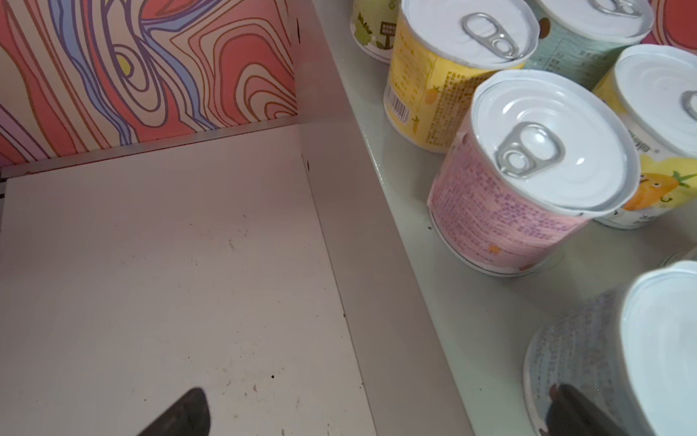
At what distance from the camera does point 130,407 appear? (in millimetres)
~449 millimetres
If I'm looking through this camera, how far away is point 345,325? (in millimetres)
~499 millimetres
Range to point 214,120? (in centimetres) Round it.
~66 centimetres
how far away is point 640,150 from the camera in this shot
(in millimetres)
~154 millimetres
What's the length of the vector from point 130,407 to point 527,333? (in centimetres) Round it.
~49 centimetres
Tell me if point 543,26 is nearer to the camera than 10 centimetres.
nope
